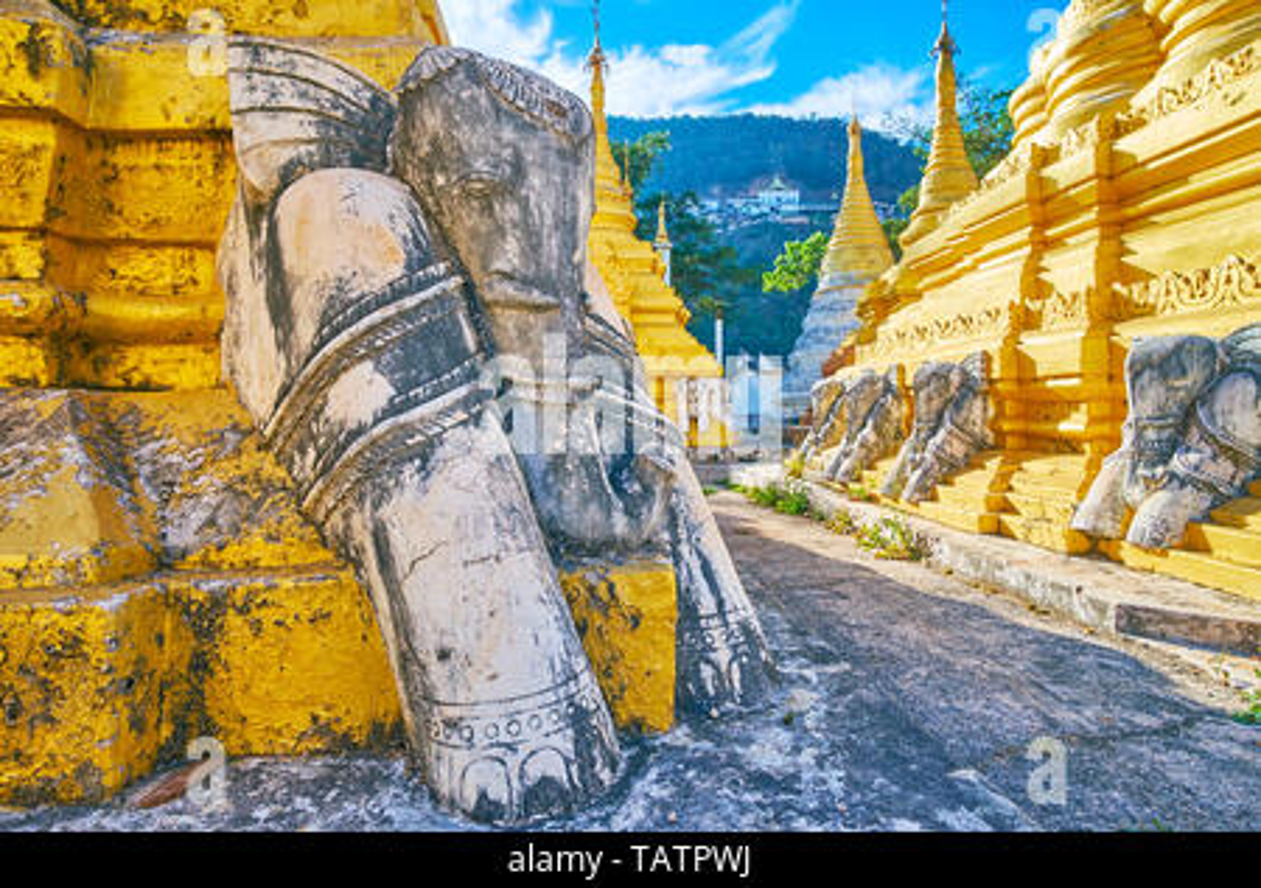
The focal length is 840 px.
**Along its longest axis, how long is the stone elephant sculpture at pixel (x=460, y=404) (feet)? Answer in JSON.**
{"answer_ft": 4.2}

